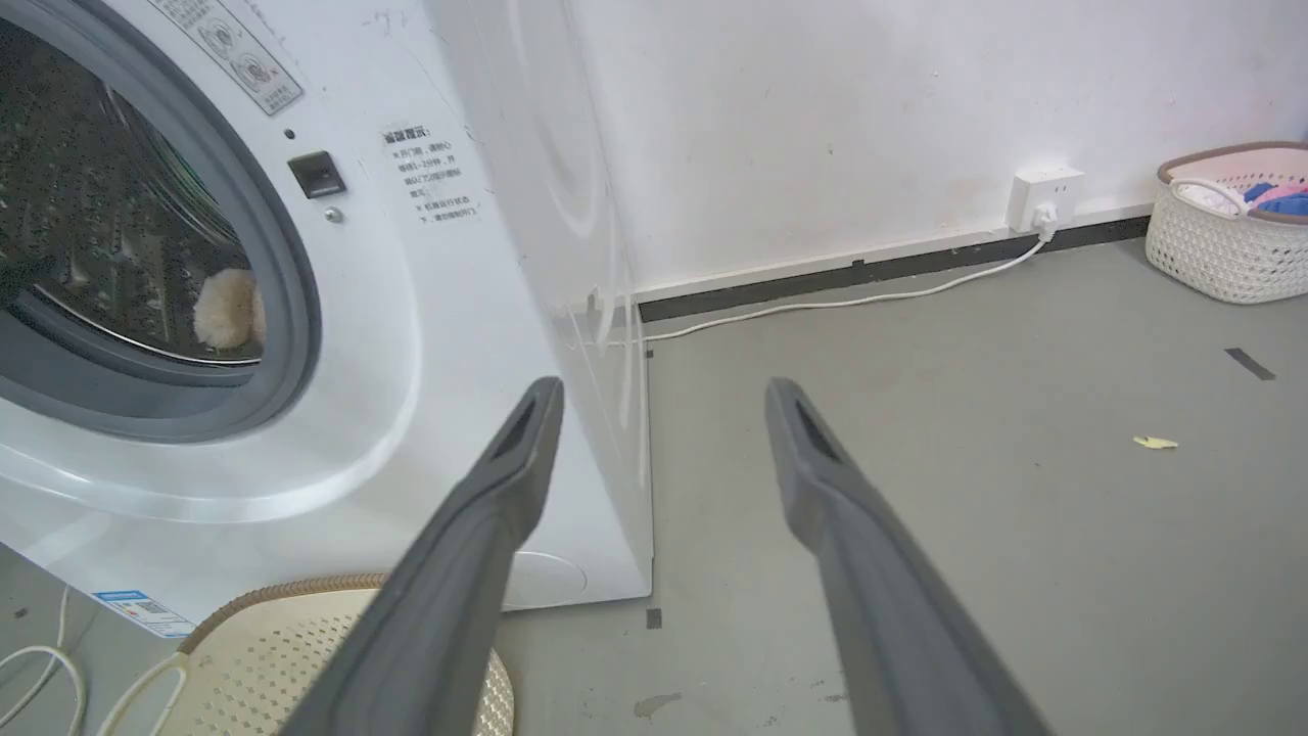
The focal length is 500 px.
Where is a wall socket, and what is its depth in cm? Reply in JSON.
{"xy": [1041, 193], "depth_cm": 78.4}
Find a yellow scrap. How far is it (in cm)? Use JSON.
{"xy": [1154, 442], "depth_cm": 56.2}
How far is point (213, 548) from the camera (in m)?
0.447
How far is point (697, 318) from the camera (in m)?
0.928
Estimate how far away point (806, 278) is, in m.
0.881
